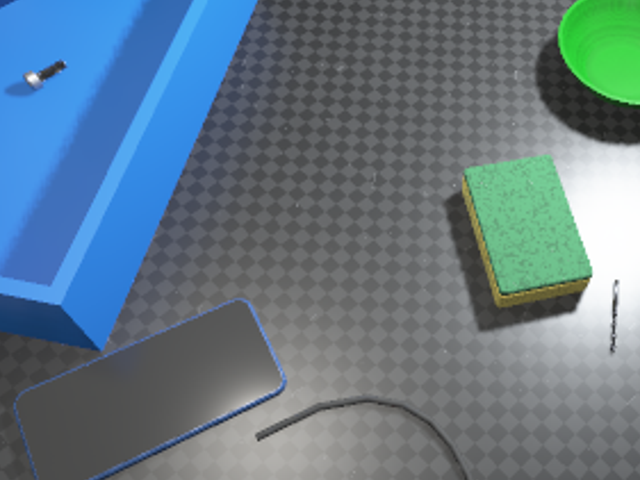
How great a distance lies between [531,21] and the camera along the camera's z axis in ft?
2.260

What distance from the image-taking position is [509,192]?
573 mm

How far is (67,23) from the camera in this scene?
2.358 feet

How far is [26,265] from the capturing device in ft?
1.987

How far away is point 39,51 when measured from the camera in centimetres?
70.5

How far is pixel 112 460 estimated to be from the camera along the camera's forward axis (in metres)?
0.524

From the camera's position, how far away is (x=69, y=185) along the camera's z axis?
63.7cm

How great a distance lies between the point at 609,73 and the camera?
64.8 centimetres

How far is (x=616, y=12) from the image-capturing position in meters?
0.660
